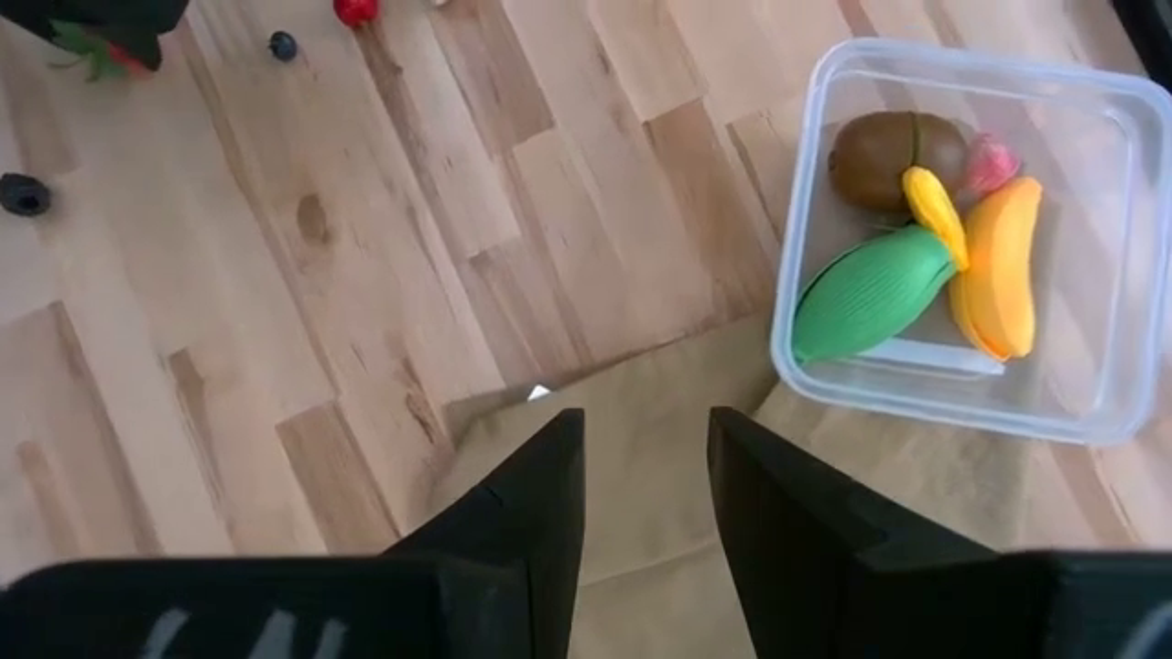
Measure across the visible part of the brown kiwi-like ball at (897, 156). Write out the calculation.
Actual size ≈ 4.9 cm
Opposite edges: (897, 112), (897, 211)
Apparent size = 211 - 112 = 99 px
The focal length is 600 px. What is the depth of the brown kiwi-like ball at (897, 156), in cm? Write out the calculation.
Distance from the camera = focal length * actual size / apparent size = 600 * 4.9 / 99 = 29.7 cm
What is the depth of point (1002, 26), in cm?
34.6
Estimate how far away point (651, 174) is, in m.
0.347
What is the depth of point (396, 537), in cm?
34.2
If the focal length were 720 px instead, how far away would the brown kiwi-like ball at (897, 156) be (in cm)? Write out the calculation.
Distance from the camera = focal length * actual size / apparent size = 720 * 4.9 / 99 = 35.6 cm
